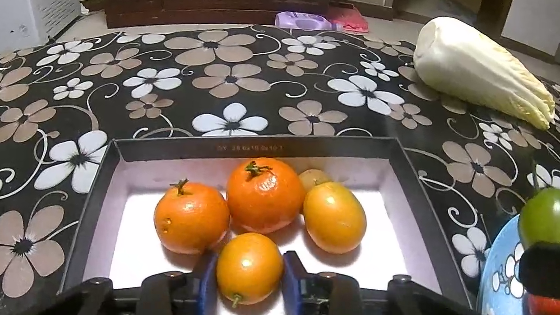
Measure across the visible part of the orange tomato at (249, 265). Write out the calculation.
Physical span ≈ 3.2 cm
Opposite edges: (245, 233), (254, 304)
Span in the image = √((254 - 245)² + (304 - 233)²) = 72 px
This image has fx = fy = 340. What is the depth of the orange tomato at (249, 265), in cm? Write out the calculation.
Depth = focal length × physical span / span in the image = 340 × 3.2 / 72 = 15.1 cm
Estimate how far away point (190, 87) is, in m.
0.307
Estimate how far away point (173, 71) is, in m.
0.328
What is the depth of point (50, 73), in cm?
32.9
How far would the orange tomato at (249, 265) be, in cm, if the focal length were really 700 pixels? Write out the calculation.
Depth = focal length × physical span / span in the image = 700 × 3.2 / 72 = 31.1 cm
